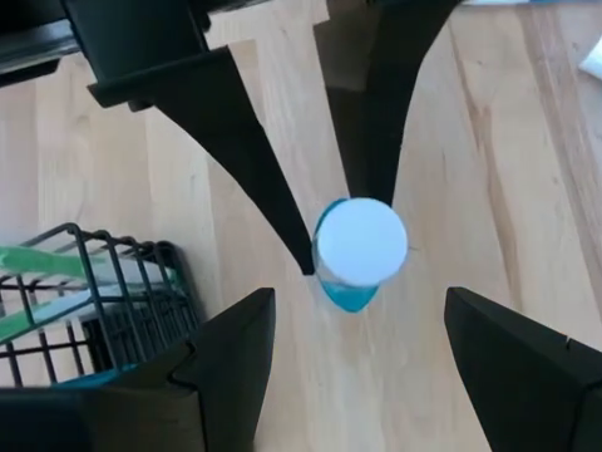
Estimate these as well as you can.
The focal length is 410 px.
the white cap at 361,236 distance from fingertips (metres): 0.020
